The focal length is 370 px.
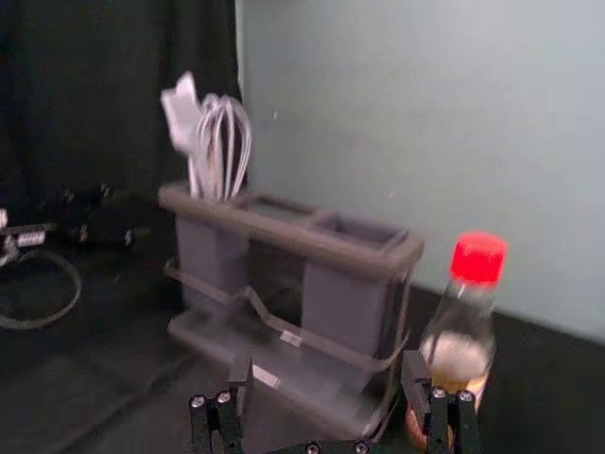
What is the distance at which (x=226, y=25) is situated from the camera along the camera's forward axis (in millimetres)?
861

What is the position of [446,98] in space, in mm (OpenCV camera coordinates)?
(272, -243, 696)

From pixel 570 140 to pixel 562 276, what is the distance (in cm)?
24.8

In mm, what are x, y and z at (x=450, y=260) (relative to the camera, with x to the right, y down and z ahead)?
(317, 70, 793)

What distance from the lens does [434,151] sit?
73.9 cm

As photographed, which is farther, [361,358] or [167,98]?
[167,98]

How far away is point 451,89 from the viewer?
0.685m

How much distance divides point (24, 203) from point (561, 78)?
1004mm

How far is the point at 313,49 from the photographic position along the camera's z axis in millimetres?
811

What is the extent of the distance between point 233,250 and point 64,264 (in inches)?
11.67

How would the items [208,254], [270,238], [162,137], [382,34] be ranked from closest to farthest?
1. [270,238]
2. [208,254]
3. [382,34]
4. [162,137]

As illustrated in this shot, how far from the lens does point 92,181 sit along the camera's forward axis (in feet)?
2.679

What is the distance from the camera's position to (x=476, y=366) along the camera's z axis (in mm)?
244

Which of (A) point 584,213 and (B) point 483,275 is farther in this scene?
(A) point 584,213

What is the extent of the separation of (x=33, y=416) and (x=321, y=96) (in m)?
0.748

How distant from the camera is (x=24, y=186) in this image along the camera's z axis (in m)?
0.738

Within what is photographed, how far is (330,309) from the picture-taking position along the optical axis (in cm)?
27.5

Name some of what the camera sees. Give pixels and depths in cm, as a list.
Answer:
- bottle [459, 350]: 24.5 cm
